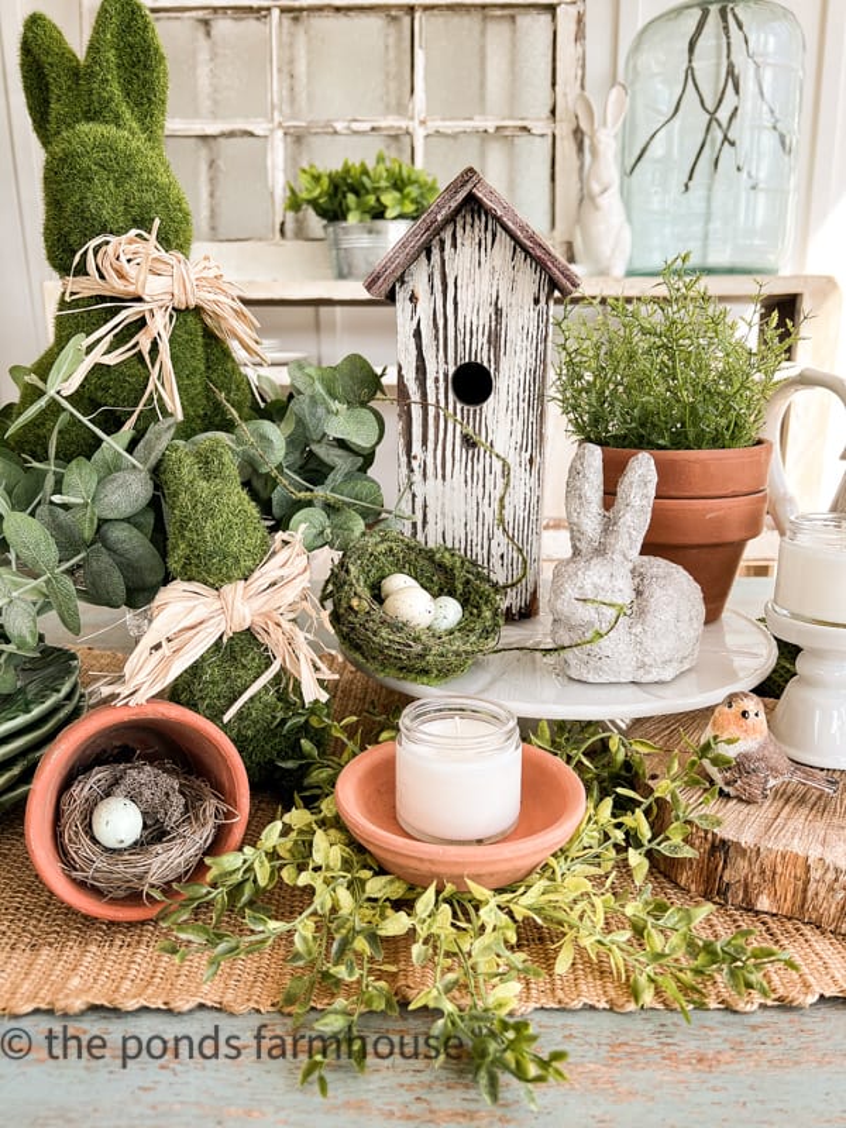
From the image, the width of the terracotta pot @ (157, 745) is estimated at 0.124 m.
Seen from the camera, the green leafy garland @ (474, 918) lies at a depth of 0.662 m.
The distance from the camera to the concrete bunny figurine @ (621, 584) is 0.819 m.
